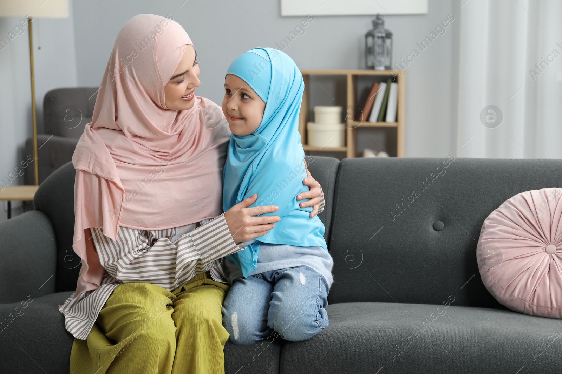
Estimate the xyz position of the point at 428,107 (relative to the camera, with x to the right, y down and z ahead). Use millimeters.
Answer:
(1100, -596, 3711)

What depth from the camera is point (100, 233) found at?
4.63 feet

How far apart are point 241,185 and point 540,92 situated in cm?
225

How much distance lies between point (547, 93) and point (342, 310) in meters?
2.11

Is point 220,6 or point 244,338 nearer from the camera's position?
point 244,338

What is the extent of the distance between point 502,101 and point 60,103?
9.50 ft

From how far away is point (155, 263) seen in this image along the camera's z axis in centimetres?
138

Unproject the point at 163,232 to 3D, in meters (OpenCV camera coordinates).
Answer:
(-0.34, 0.13, 1.46)

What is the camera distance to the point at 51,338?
133 centimetres

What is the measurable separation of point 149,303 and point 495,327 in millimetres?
918

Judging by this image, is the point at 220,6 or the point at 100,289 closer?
the point at 100,289

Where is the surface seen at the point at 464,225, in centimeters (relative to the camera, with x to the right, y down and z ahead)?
(60, 13, 164)

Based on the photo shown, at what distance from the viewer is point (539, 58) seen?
2.92 m

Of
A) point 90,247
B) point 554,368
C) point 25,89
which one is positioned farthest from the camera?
point 25,89

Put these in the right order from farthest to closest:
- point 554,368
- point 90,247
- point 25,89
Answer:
point 25,89 → point 90,247 → point 554,368

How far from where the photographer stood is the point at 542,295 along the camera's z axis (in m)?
1.42

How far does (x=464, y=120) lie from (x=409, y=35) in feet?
2.60

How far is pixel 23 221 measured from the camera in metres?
1.71

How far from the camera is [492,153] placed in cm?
311

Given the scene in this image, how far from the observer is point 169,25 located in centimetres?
143

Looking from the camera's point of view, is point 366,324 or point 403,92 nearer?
point 366,324

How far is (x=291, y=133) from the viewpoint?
151 cm

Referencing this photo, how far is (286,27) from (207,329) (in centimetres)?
300
